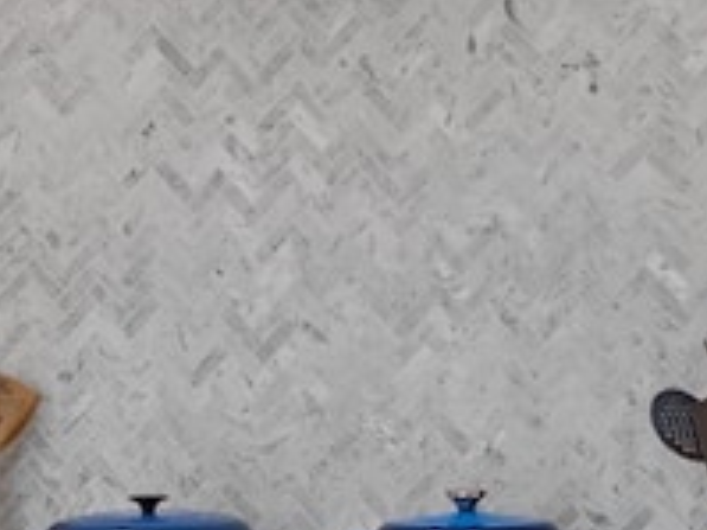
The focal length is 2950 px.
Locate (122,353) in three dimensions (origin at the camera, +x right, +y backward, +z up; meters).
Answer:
(-0.33, -4.18, -0.13)

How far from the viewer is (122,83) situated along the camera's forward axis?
4199mm

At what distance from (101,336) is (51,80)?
0.38m

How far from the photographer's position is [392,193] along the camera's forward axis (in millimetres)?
4033

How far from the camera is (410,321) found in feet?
13.2

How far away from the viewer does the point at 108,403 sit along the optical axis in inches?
165

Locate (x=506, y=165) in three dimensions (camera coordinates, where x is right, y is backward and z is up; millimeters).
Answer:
(205, -3974, 134)

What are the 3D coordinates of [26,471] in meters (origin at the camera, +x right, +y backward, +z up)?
(-0.47, -4.24, -0.30)

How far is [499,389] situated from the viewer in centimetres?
396

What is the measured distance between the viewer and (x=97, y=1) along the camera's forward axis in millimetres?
4217

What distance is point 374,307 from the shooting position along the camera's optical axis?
4040mm

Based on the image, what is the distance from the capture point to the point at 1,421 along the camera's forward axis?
415cm

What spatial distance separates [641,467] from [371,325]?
43 centimetres

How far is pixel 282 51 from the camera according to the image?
411 cm

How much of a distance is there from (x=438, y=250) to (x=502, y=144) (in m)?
0.17

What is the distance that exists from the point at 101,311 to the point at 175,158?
0.80ft

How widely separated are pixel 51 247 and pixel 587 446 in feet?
2.80

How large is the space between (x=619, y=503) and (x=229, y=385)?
591 millimetres
